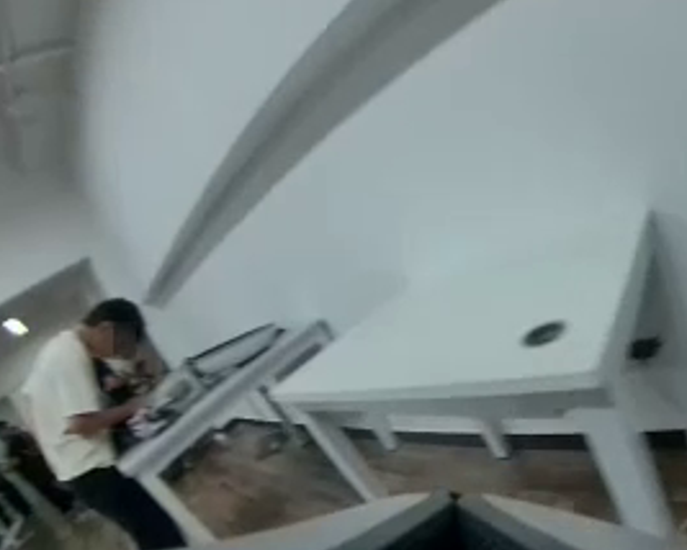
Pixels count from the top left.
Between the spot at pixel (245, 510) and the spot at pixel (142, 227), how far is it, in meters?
It comes to 1.782 meters.
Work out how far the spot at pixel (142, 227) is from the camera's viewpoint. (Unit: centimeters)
The depth is 244.7 centimeters.
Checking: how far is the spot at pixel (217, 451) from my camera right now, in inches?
Close to 126.7 inches.
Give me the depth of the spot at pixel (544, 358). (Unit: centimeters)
Maybe 38.0 centimeters.
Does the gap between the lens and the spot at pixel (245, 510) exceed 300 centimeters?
no
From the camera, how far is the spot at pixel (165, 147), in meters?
About 1.791 meters from the camera.
